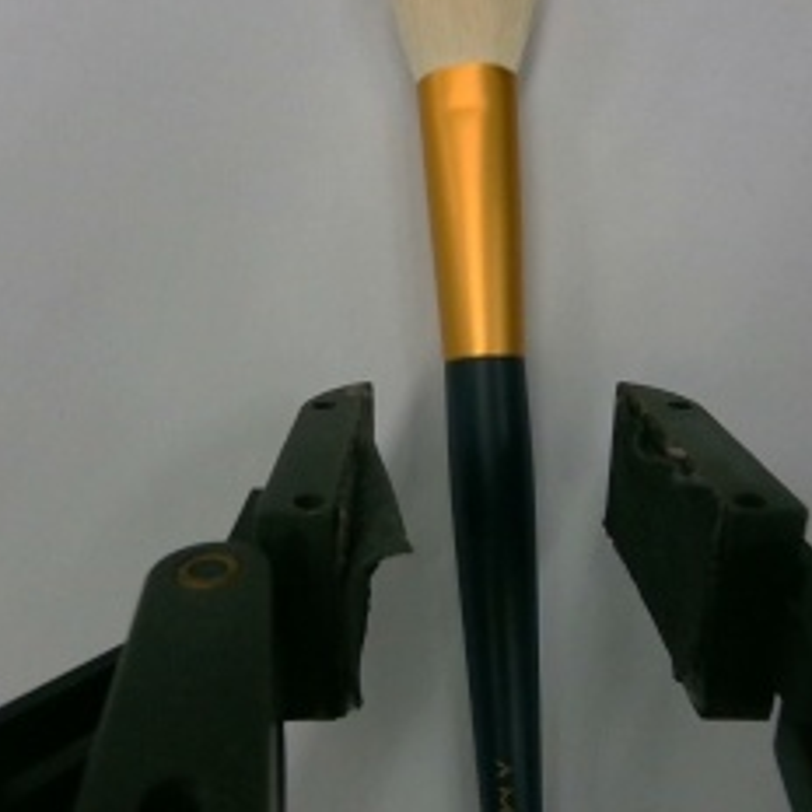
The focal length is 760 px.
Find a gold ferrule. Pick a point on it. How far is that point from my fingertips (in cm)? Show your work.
Where the fingertips would meet: at (499, 442), depth: about 11.4 cm
Gold ferrule: at (467, 92), depth: about 11.8 cm
Ahead = object depth - fingertip depth = 11.8 - 11.4 = 0.4 cm
Right of the fingertips: about -0.4 cm
Down from the fingertips: about -5.4 cm
Distance = sqrt(ahead^2 + right^2 + down^2) = sqrt(0.4^2 + (-0.4)^2 + (-5.4)^2) = 5.4 cm
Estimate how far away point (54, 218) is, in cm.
13.1
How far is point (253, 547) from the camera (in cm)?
7.2
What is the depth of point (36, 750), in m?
0.062
